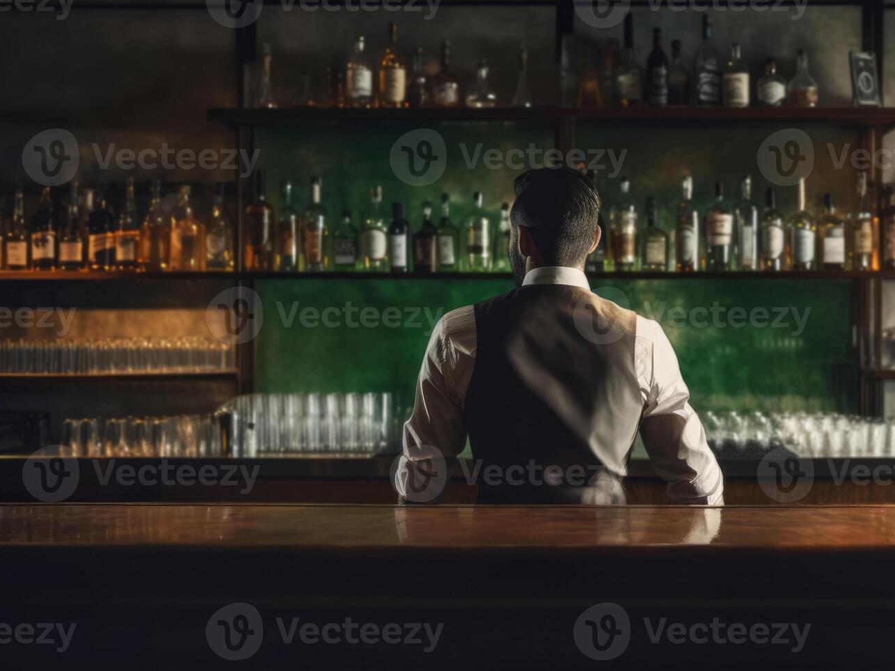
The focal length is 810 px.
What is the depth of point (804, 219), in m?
2.881
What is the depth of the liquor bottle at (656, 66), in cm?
293.2
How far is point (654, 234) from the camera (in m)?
2.889
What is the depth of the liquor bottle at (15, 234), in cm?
294.3
